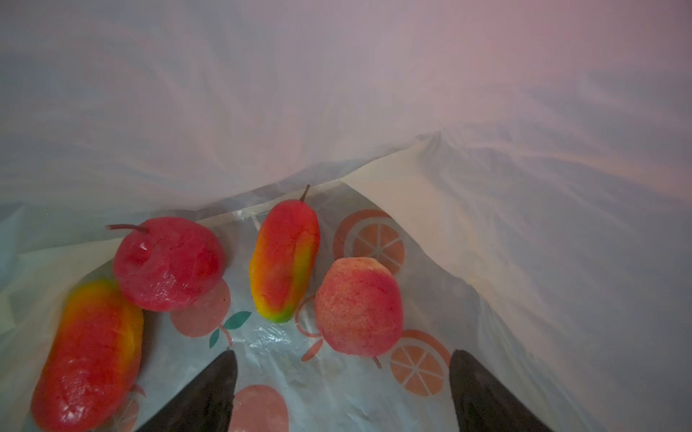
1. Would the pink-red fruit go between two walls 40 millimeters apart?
no
